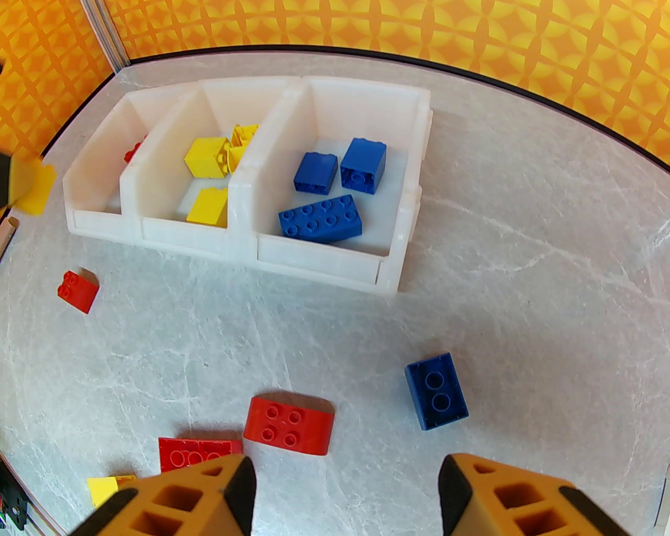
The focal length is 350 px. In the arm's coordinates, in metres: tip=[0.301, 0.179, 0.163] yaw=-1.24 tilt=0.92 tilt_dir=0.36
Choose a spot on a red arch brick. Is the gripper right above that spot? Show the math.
Red arch brick: pixel (289, 423)
Spot straight below the gripper: (350, 451)
Gap right in the picture ≈ -0.042 m
Gap up in the picture ≈ 0.020 m
Picture right, in the arm's axes = (cos(yaw), sin(yaw)) = (cos(-1.24), sin(-1.24)) = (0.325, -0.946)
Picture up, in the arm's axes = (-sin(yaw), cos(yaw)) = (0.946, 0.325)
Move = gap right × picture right + gap up × picture up = -0.042 × (0.325, -0.946) + 0.020 × (0.946, 0.325) = (0.005, 0.046) m
Goal = tip + move = (0.301, 0.179) + (0.005, 0.046) = (0.306, 0.225) m
Length of the move = √(0.005² + 0.046²) = 0.046 m
Lined up (within 0.02 m)? 0.046 ≥ 0.02, so no
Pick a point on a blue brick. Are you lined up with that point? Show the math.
Blue brick: pixel (436, 389)
Spot straight below the gripper: (350, 451)
Gap right in the picture ≈ 0.059 m
Gap up in the picture ≈ 0.040 m
Picture right, in the arm's axes = (cos(yaw), sin(yaw)) = (cos(-1.24), sin(-1.24)) = (0.325, -0.946)
Picture up, in the arm's axes = (-sin(yaw), cos(yaw)) = (0.946, 0.325)
Move = gap right × picture right + gap up × picture up = 0.059 × (0.325, -0.946) + 0.040 × (0.946, 0.325) = (0.057, -0.043) m
Goal = tip + move = (0.301, 0.179) + (0.057, -0.043) = (0.358, 0.136) m
Length of the move = √(0.057² + (-0.043)²) = 0.071 m
Lined up (within 0.02 m)? 0.071 ≥ 0.02, so no
